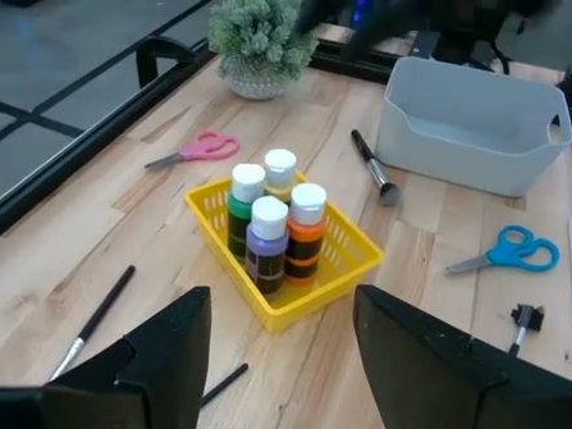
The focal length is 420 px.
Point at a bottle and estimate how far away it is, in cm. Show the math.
Position in the image: (266, 238)
Endpoints: (247, 246), (286, 248)
Size in the image = √((286 - 247)² + (248 - 246)²) = 39 px
Physical size ≈ 3.0 cm
Distance = focal length × physical size / size in the image = 420 × 3.0 / 39 = 32.3 cm
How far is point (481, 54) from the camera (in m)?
0.60
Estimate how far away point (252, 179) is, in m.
0.33
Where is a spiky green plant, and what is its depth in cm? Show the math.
Position in the image: (261, 49)
Endpoints: (209, 40), (316, 40)
Size in the image = 316 - 209 = 107 px
Physical size ≈ 14.1 cm
Distance = focal length × physical size / size in the image = 420 × 14.1 / 107 = 55.3 cm
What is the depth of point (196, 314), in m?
0.09
